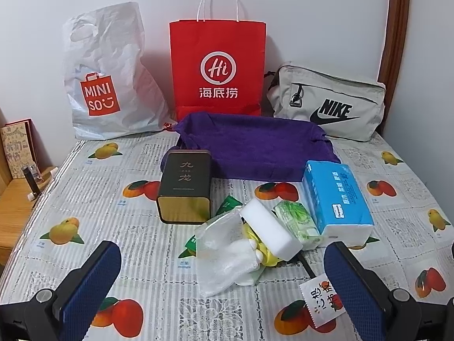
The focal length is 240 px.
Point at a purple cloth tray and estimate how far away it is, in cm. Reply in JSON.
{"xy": [247, 147], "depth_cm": 55.3}
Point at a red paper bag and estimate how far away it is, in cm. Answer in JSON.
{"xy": [217, 56], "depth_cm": 52.9}
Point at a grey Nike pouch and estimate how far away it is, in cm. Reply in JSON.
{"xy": [346, 108], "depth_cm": 58.0}
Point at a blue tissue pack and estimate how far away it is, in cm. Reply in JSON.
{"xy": [336, 203], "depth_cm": 34.4}
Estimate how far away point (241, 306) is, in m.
0.274
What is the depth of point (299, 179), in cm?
46.6
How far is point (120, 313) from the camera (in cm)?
25.3
